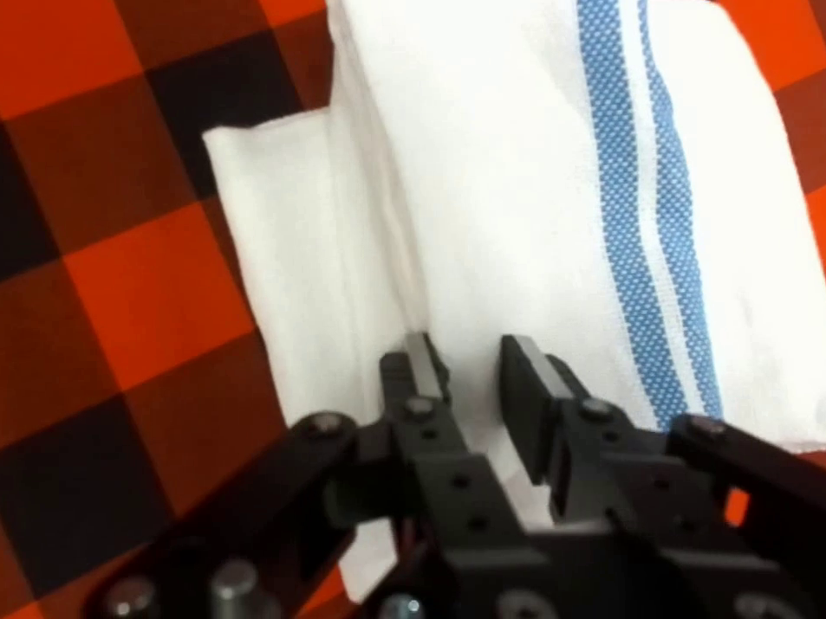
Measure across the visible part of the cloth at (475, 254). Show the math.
True size ~ 16.2 cm
Edges: (255, 315), (793, 167)
Size in pixels = sqrt((793 - 255)**2 + (315 - 167)**2) = 558 px
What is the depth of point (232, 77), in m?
0.187
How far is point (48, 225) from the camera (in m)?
0.174
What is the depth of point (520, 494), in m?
0.164
